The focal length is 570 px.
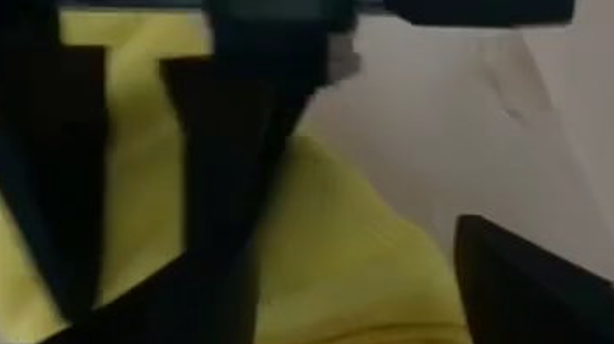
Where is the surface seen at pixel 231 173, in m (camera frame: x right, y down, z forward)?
(-0.016, 0.000, 0.125)

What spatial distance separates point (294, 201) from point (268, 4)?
0.053 m

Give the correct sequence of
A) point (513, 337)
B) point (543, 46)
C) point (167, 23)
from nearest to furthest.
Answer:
point (513, 337)
point (543, 46)
point (167, 23)

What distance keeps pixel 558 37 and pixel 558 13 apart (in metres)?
0.108

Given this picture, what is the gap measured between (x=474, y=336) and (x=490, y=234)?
17 millimetres

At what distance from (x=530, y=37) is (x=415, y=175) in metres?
0.066

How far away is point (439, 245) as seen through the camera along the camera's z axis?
0.151m

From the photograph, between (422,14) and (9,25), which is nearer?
(422,14)

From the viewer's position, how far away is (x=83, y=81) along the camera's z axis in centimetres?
15.6

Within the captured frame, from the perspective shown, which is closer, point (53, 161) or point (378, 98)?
point (53, 161)

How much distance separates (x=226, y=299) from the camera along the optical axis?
0.077 metres

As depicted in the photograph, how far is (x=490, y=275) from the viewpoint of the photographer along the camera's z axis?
0.088 meters

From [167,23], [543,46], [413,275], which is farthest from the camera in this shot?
[167,23]

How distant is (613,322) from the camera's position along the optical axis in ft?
0.212

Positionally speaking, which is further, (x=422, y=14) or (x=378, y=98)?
(x=378, y=98)

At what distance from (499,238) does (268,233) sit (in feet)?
0.199

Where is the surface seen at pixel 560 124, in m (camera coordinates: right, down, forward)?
(0.074, -0.014, 0.164)

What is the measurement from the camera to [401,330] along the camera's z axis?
122 mm

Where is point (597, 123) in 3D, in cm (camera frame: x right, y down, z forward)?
(8.4, -1.4, 16.1)

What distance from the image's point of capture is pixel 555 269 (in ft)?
0.264

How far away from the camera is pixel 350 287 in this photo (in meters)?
0.125

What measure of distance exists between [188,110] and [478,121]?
9.3 centimetres

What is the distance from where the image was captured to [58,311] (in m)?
0.149
